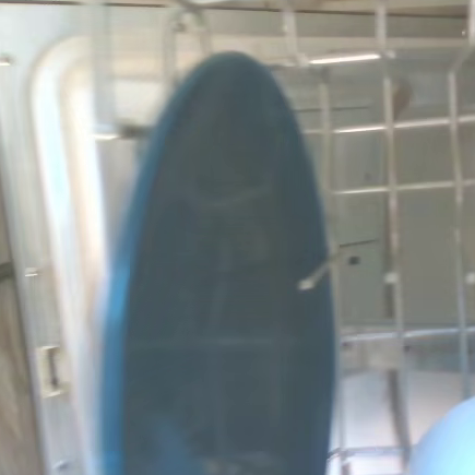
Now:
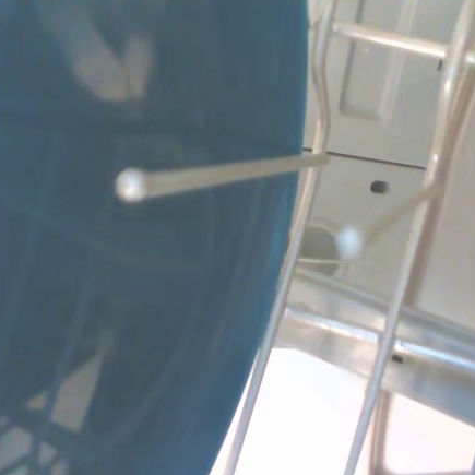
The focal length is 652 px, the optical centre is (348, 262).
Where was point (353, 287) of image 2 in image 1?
[371, 316]
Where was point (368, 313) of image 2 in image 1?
[384, 327]
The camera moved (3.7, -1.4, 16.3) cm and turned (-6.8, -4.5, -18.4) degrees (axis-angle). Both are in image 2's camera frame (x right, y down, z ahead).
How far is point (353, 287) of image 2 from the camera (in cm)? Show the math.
Match in image 1: (371, 316)
Lens distortion: small
Corrected for the turn = (371, 316) rotated by (6.8, 4.5, 18.4) degrees = (416, 253)
Shift in x = 416 − 353 = 63 px
Pixels from centre = 416 − 348 = 68 px
Depth = (focal length × move right − pixels from centre × move ahead) / shift = (652 × 3.7 − 68 × 16.3) / 63 = (2412.4 − 1108.4) / 63 = 1304 / 63 = 20.7 cm
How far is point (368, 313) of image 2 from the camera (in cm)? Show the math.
Match in image 1: (384, 327)
Lens distortion: small
Corrected for the turn = (384, 327) rotated by (6.8, 4.5, 18.4) degrees = (424, 267)
Shift in x = 424 − 368 = 56 px
Pixels from centre = 424 − 348 = 76 px
Depth = (focal length × move right − pixels from centre × move ahead) / shift = (652 × 3.7 − 76 × 16.3) / 56 = (2412.4 − 1238.8) / 56 = 1173.6 / 56 = 21.0 cm
